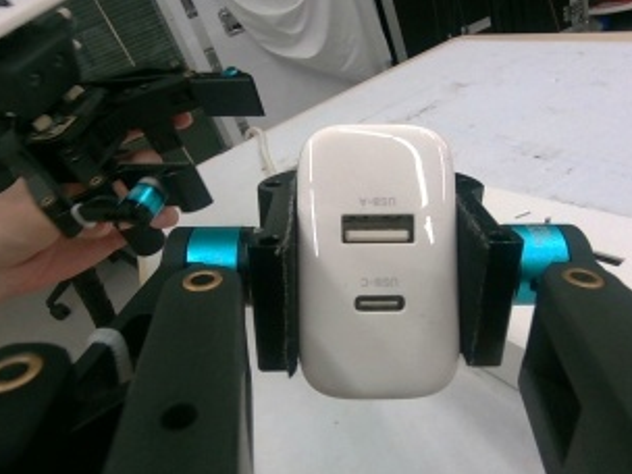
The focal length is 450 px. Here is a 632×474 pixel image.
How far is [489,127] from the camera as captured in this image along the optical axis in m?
0.381

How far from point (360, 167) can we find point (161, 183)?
129 mm

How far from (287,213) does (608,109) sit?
13.44 inches

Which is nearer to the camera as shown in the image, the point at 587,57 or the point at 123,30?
the point at 587,57

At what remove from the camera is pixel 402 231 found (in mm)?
98

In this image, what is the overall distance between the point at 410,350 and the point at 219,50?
1.721 meters

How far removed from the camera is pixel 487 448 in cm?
16.7

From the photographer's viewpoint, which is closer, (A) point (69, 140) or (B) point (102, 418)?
(B) point (102, 418)

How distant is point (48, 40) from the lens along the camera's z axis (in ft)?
0.763

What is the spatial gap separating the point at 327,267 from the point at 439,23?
6.316 feet

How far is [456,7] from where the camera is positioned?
1.725 metres

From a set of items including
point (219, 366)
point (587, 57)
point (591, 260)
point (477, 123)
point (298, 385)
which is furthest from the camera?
point (587, 57)

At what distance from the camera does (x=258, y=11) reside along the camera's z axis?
5.075 feet

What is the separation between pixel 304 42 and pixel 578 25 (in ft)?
5.440

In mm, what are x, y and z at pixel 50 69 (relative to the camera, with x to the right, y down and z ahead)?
(-137, -87, 236)

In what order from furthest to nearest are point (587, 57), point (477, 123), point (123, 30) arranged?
point (123, 30), point (587, 57), point (477, 123)

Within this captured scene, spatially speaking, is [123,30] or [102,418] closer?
[102,418]

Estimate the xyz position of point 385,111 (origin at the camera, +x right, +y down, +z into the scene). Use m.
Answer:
(0.080, -0.145, 0.516)

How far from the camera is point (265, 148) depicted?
548 mm

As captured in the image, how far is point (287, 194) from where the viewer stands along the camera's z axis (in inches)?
4.17

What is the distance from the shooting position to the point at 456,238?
0.325 feet

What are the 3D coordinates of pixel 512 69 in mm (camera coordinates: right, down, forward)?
(213, -181, 478)

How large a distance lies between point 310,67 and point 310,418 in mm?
1695
